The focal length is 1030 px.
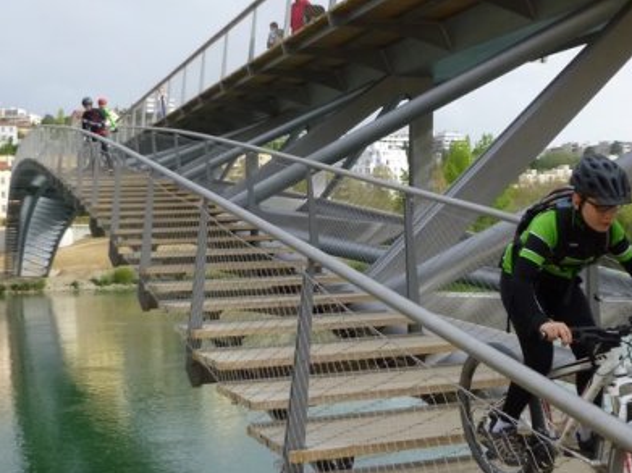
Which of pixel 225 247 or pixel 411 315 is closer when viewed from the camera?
pixel 411 315

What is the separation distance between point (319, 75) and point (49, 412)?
832 cm

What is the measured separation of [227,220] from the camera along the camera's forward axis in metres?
13.9

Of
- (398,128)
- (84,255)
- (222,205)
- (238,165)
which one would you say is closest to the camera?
(222,205)

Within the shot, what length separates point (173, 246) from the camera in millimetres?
14176

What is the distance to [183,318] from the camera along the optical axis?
9.39m

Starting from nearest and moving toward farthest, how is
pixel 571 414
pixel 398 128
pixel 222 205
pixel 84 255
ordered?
pixel 571 414 → pixel 222 205 → pixel 398 128 → pixel 84 255

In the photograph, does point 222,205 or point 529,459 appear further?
point 222,205

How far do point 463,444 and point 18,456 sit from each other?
12.0 meters

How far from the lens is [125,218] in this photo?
1445 centimetres

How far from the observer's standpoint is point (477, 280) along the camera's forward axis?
34.1 ft

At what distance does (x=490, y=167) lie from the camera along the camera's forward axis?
8.75 meters

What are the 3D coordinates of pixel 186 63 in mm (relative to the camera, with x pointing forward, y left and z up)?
(21062, 2627, 3520)

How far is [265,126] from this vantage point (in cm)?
2103

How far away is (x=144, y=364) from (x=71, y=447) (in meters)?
9.03

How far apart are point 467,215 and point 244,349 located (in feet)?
7.18

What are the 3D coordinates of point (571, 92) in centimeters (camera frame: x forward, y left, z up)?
(854, -214, 120)

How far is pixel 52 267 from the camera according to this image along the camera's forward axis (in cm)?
5888

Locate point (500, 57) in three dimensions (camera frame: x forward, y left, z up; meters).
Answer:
(10.25, -1.85, 1.80)

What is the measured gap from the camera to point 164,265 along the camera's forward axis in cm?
1127

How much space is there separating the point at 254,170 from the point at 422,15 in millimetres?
3559

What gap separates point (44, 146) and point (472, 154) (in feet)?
39.8

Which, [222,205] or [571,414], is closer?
[571,414]
